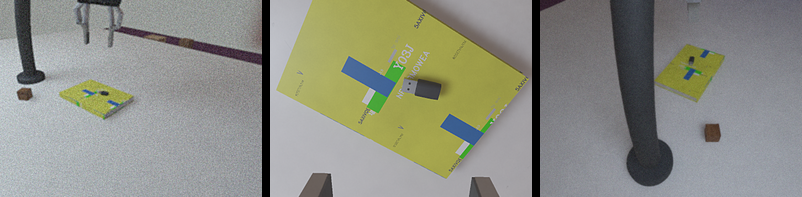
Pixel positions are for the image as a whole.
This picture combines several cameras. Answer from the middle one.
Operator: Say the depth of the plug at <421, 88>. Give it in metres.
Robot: 0.234 metres
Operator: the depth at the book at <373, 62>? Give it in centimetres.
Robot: 24.0 centimetres
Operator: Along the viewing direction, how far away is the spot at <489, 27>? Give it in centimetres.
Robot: 23.7 centimetres
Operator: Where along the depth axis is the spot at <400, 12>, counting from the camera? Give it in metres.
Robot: 0.223 metres
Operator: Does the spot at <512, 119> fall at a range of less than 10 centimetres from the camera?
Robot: no
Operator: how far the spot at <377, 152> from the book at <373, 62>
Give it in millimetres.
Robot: 104 millimetres
